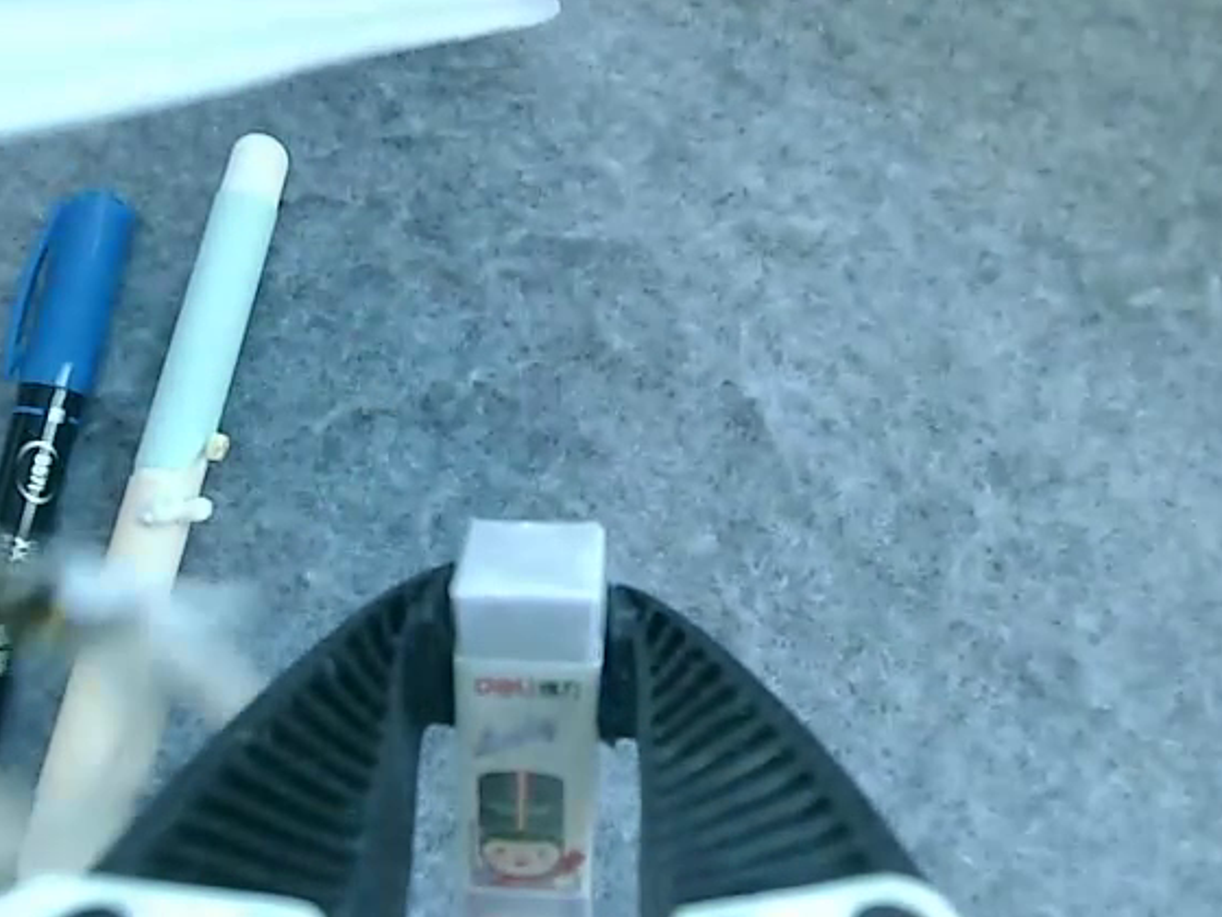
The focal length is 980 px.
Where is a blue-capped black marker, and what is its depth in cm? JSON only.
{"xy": [44, 405], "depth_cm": 18.0}
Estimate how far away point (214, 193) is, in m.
0.204
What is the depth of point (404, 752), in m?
0.101
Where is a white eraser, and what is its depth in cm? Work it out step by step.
Pixel: (524, 763)
Endpoints: (457, 729), (596, 729)
Span in pixels = 596 - 457 = 139 px
True span ≈ 1.7 cm
Depth = focal length * true span / span in pixels = 980 * 1.7 / 139 = 12.0 cm
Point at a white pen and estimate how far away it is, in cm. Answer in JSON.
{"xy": [184, 415], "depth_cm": 18.2}
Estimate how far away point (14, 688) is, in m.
0.175
